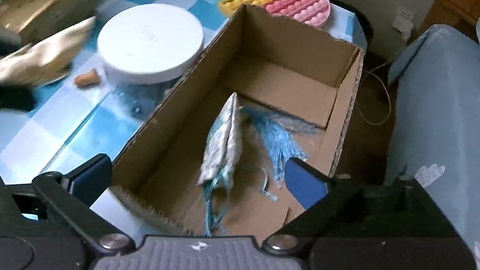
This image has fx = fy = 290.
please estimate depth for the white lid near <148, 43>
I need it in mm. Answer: Around 238 mm.
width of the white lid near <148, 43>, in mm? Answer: Just about 92 mm.
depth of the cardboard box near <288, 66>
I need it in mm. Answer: Estimated at 305 mm.
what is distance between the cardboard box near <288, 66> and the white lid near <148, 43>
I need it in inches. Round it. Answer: 6 in or so.
